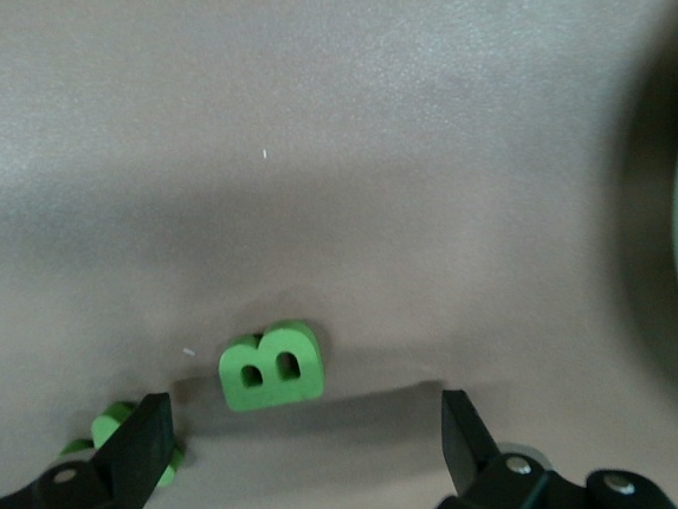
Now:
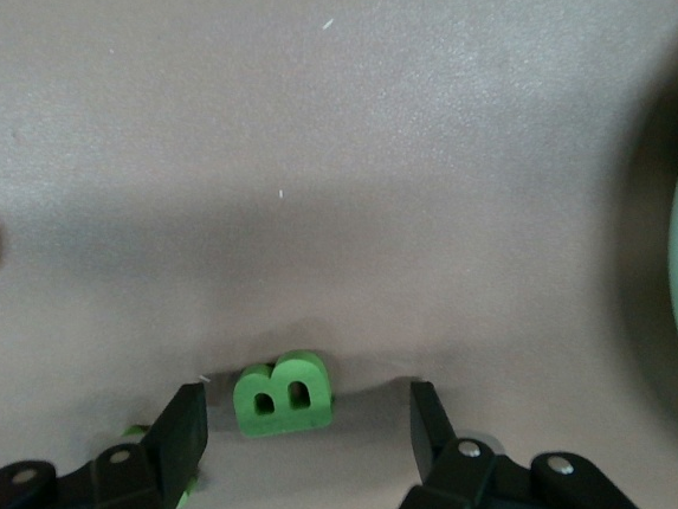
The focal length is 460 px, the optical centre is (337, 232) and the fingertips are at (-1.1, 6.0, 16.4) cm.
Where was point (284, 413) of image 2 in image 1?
[273, 385]
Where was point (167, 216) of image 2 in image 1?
[144, 179]
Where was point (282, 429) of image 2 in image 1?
[271, 401]
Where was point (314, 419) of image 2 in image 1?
[304, 391]
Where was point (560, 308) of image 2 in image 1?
[565, 292]
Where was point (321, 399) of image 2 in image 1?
[311, 370]
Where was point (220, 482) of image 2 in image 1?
[208, 458]
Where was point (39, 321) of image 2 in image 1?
[9, 295]
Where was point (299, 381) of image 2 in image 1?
[288, 352]
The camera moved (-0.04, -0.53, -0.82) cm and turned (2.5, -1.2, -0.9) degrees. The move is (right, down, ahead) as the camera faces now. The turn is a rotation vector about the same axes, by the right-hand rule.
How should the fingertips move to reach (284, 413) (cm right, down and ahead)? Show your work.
Match in image 1: (273, 385)
Lens distortion: small
Without the rotation = (273, 385) rotated by (-2.5, 1.2, 0.9) degrees = (279, 406)
Parallax in y = 406 - 413 = -7 px, too small to triangulate
Depth by eye ≈ 14.7 cm
Right of the camera = (x - centre x) · depth / focal length = (284 - 337) · 14.7 / 460 = -1.7 cm
Down from the camera = (y - centre y) · depth / focal length = (413 - 232) · 14.7 / 460 = 5.8 cm
Offset = (right, down, depth) - fingertips = (-1.7, 5.8, 14.7) - (-1.1, 6.0, 16.4) = (-0.6, -0.2, -1.7) cm
Would closing now pinch that exact spot? yes
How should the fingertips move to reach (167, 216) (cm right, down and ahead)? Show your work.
Match in image 1: (144, 179)
Lens distortion: small
Without the rotation = (144, 179) rotated by (-2.5, 1.2, 0.9) degrees = (157, 197)
Parallax in y = 197 - 216 = -19 px
Pixels from centre = 197 - 232 = -35 px
Depth = (focal length · move down - pixels from centre · move ahead) / parallax = (460 · (-0.53) - (-35) · (-0.82)) / (-19) = (-243.8 - 28.7) / (-19) = -272.5 / (-19) = 14.3 cm
Right of the camera = (x - centre x) · depth / focal length = (167 - 337) · 14.3 / 460 = -5.3 cm
Down from the camera = (y - centre y) · depth / focal length = (216 - 232) · 14.3 / 460 = -0.5 cm
Offset = (right, down, depth) - fingertips = (-5.3, -0.5, 14.3) - (-1.1, 6.0, 16.4) = (-4.2, -6.5, -2.1) cm
Would closing now pinch that exact spot? no
